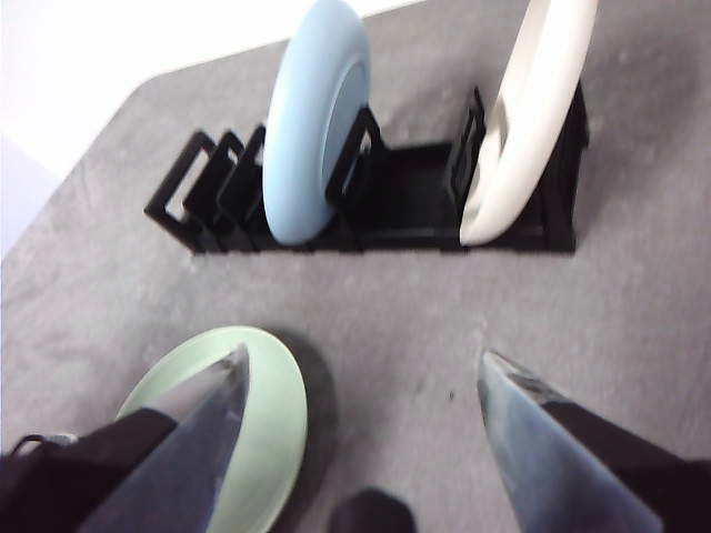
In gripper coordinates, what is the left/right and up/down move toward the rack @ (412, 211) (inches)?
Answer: Shift 1.7 in right and 1.7 in down.
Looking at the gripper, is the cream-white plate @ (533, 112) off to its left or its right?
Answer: I'm going with right.
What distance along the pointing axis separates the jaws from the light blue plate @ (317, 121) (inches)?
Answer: Close to 9.1 in.
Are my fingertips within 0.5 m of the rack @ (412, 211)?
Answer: Yes
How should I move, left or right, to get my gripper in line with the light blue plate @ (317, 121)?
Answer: Left, as far as I can tell.
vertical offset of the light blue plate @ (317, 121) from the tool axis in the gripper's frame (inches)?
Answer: Move the gripper 1.6 in up.
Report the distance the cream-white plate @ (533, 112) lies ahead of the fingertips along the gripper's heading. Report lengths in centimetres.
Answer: 13.7 cm ahead.
